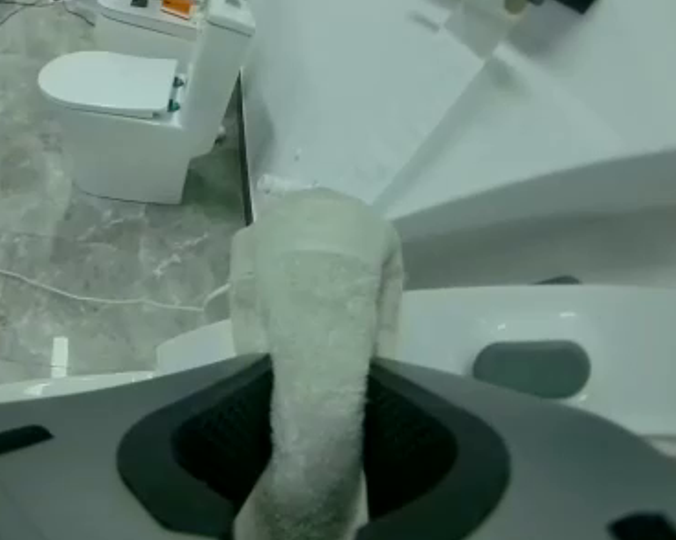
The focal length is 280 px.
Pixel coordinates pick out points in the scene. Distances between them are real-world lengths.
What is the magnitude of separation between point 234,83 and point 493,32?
61.5cm

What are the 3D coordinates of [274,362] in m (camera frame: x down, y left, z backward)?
(0.031, 0.020, -0.090)

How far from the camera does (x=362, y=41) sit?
496 millimetres

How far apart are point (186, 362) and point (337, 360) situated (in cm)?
15.4

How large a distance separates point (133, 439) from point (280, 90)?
1107 mm

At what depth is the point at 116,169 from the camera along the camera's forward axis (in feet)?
2.262

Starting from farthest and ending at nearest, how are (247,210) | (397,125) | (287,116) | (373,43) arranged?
(247,210) > (287,116) > (373,43) > (397,125)

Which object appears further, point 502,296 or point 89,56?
point 89,56

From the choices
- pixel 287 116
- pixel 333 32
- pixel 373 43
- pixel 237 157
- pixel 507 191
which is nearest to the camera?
pixel 507 191

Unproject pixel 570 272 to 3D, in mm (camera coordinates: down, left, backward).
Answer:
(5, -104, -107)

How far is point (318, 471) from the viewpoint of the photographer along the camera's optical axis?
0.275ft

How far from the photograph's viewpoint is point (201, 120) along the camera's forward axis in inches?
25.29

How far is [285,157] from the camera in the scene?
80.2 cm

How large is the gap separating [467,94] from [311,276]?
0.380 m

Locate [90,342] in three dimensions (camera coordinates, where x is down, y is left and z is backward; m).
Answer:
(0.228, 0.668, -0.603)

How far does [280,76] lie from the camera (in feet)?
2.959

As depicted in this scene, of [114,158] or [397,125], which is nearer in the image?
[397,125]

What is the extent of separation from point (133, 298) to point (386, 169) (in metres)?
0.810

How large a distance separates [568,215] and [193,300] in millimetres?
938

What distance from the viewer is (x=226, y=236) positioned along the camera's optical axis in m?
1.021

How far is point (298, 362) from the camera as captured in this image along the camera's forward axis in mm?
85

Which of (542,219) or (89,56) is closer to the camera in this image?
(542,219)

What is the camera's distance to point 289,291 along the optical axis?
0.087m
